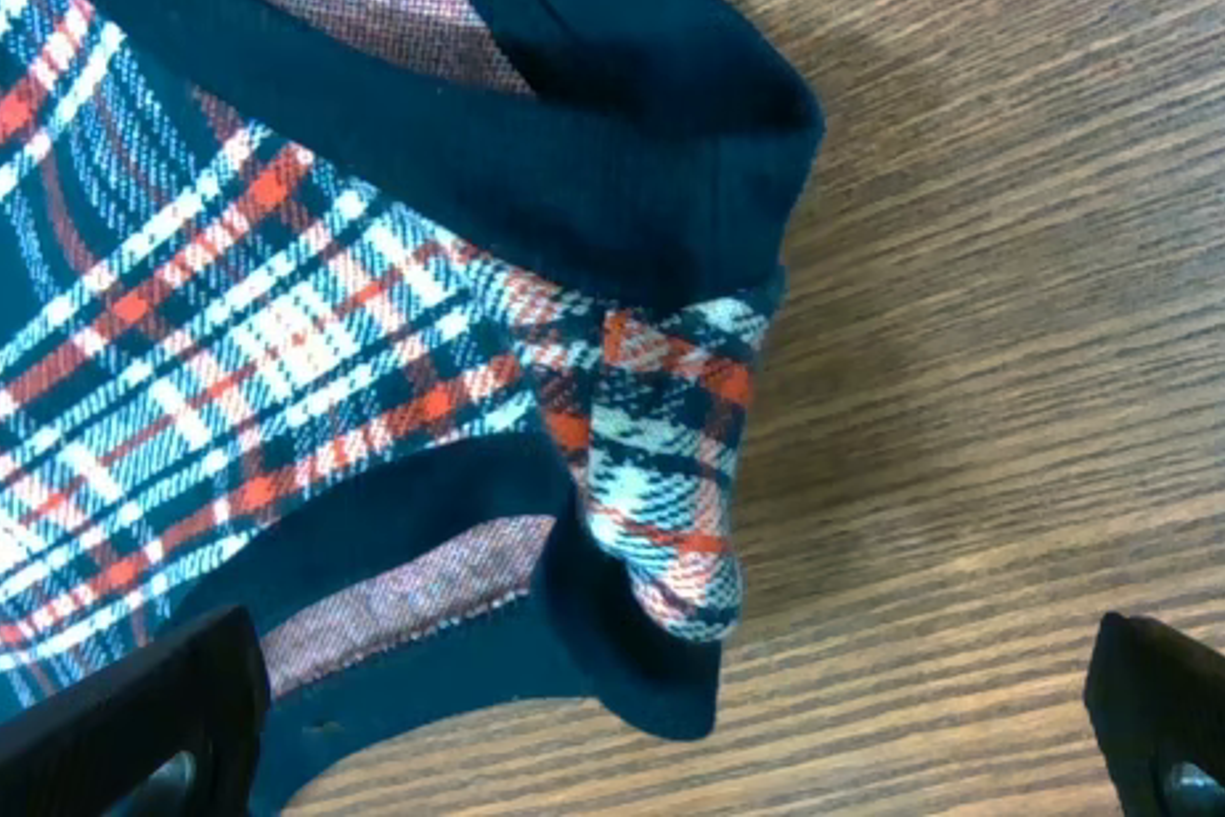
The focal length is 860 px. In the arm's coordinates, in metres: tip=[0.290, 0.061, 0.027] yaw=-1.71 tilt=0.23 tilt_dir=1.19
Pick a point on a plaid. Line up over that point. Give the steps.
Plaid: at (178, 330)
Going straight down, the gripper lands at: (709, 609)
Gap right in the picture ≈ -0.096 m
Gap up in the picture ≈ 0.016 m
Picture right, in the arm's axes = (cos(yaw), sin(yaw)) = (cos(-1.71), sin(-1.71)) = (-0.139, -0.990)
Picture up, in the arm's axes = (-sin(yaw), cos(yaw)) = (0.990, -0.139)
Move = gap right × picture right + gap up × picture up = -0.096 × (-0.139, -0.990) + 0.016 × (0.990, -0.139) = (0.029, 0.093) m
Target = tip + move = (0.290, 0.061) + (0.029, 0.093) = (0.319, 0.154) m
Distance to move = √(0.029² + 0.093²) = 0.097 m
Lined up already (within 0.02 m)? 0.097 ≥ 0.02, so no
